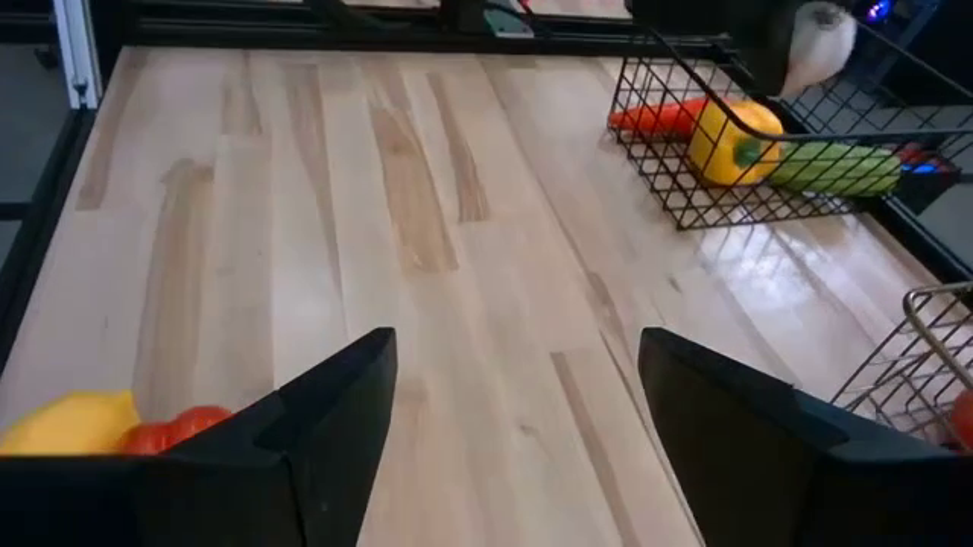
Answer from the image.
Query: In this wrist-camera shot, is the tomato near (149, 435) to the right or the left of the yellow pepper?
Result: left
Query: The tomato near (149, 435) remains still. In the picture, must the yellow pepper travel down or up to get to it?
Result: down
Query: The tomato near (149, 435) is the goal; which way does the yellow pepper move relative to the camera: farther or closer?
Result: closer
